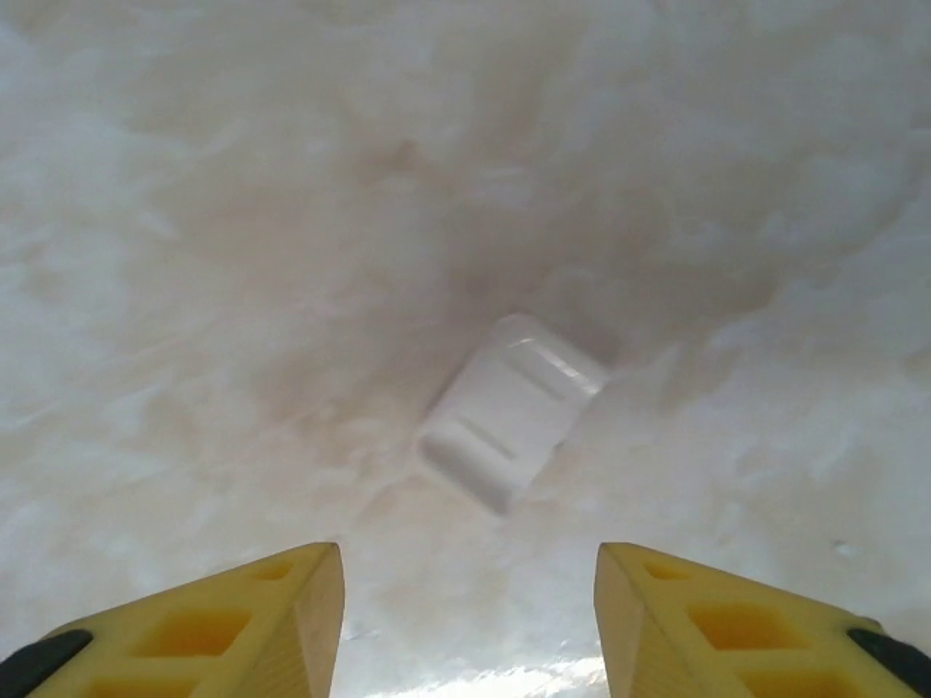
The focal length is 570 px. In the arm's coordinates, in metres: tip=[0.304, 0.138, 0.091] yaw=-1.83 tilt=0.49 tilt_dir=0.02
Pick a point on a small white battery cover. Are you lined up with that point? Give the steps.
Small white battery cover: pixel (512, 429)
Where the gripper would land: (506, 474)
Offset right in the image: about 0.002 m
Offset up in the image: about 0.014 m
Image right, in the arm's axes = (cos(yaw), sin(yaw)) = (cos(-1.83), sin(-1.83)) = (-0.256, -0.967)
Image up, in the arm's axes = (-sin(yaw), cos(yaw)) = (0.967, -0.256)
Move = offset right * image right + offset up * image up = 0.002 * (-0.256, -0.967) + 0.014 * (0.967, -0.256) = (0.013, -0.006) m
New position = tip + move = (0.304, 0.138) + (0.013, -0.006) = (0.317, 0.132) m
Distance to move = sqrt(0.013^2 + (-0.006)^2) = 0.014 m
Lined up (within 0.02 m)? 0.014 < 0.02, so yes
